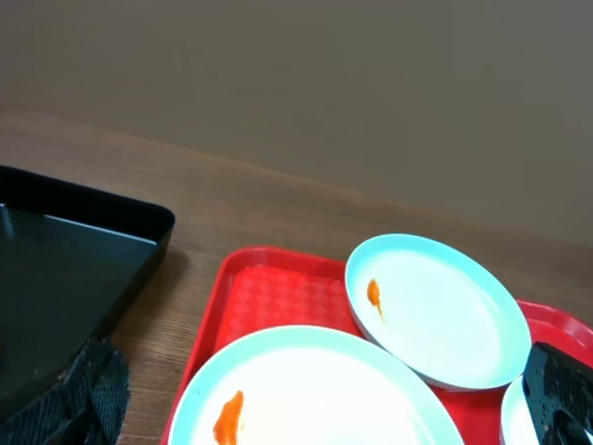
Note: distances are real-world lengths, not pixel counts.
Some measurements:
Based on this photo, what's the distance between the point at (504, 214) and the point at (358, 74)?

Around 13.3 inches.

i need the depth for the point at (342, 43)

20.7 inches or so.

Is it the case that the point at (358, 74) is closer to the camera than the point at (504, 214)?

yep

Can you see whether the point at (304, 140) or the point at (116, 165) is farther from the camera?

The point at (304, 140) is more distant.

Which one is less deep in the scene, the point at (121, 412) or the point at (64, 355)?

I'd say the point at (121, 412).

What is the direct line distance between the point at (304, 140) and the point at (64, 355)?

Approximately 16.5 inches.

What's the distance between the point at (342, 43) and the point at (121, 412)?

About 20.6 inches apart.

